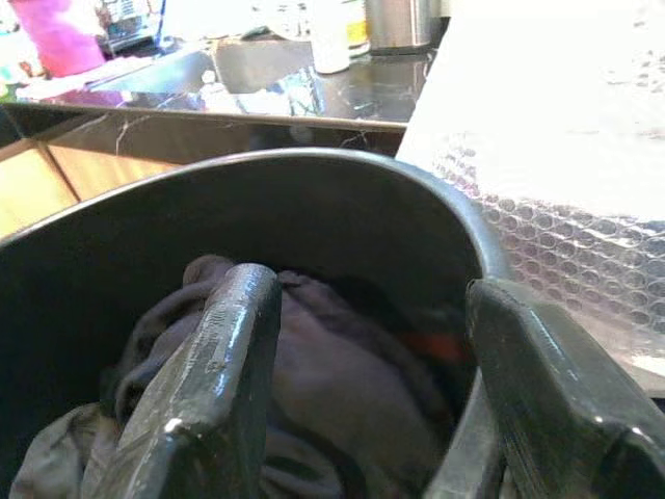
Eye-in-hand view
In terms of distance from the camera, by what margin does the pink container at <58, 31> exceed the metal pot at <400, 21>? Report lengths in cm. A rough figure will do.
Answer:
~39cm
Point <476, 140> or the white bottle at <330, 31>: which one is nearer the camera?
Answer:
point <476, 140>
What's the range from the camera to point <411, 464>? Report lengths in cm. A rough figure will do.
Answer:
~17cm
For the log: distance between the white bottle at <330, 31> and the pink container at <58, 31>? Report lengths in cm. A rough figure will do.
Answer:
~84cm
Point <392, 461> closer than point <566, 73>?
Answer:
yep
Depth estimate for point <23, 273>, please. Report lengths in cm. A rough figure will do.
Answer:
~26cm
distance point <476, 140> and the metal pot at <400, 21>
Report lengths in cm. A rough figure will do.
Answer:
~56cm
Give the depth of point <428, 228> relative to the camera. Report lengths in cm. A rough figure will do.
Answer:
~21cm
